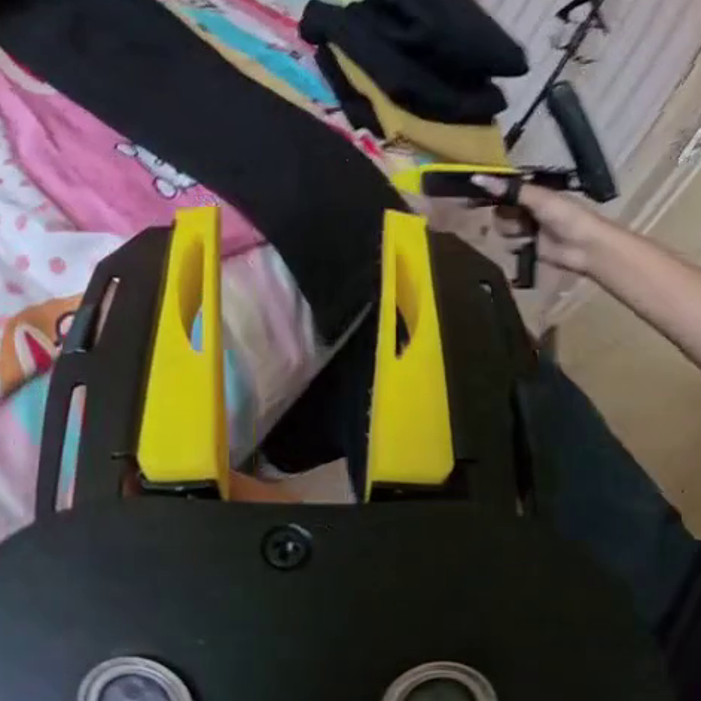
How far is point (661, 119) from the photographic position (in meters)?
1.730

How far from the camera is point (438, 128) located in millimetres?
605

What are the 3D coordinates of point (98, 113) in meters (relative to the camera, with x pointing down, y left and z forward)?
(-0.208, 0.237, 0.305)

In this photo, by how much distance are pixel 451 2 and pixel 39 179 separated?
24.22 inches

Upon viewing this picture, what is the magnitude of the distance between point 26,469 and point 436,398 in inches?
7.15

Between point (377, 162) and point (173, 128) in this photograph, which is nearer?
point (173, 128)

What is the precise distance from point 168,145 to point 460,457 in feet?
1.205

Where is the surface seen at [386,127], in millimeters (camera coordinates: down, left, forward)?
(-324, -59, 564)

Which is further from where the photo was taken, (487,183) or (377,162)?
(377,162)

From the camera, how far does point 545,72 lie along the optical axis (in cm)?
186.1

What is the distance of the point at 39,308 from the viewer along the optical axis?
181mm

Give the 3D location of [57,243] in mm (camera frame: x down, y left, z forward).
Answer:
(-49, 158, 189)

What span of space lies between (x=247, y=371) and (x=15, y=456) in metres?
0.154

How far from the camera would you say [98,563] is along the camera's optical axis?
0.164 feet

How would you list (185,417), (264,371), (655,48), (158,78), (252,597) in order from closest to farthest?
(252,597) < (185,417) < (264,371) < (158,78) < (655,48)

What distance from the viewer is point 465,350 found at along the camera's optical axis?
0.089 m

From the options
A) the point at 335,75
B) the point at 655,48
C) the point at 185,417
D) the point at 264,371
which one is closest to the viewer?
the point at 185,417

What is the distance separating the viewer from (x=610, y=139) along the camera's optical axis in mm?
1936

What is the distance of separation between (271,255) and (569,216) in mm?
278

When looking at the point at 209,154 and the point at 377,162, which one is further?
the point at 377,162

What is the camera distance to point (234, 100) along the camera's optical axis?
0.424 metres

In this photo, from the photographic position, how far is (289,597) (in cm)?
5.2

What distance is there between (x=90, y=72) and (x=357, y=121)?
1.288 ft
